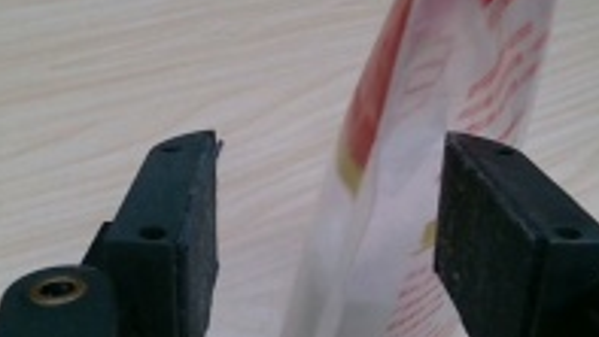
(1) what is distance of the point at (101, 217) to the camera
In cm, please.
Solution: approximately 26.6 cm
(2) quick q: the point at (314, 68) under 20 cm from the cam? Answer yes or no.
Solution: no
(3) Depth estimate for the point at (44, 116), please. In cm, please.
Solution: approximately 30.4 cm
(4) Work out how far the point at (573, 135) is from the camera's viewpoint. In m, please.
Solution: approximately 0.350 m
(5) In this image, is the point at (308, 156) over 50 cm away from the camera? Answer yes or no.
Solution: no
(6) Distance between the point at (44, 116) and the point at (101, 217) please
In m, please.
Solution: approximately 0.069 m
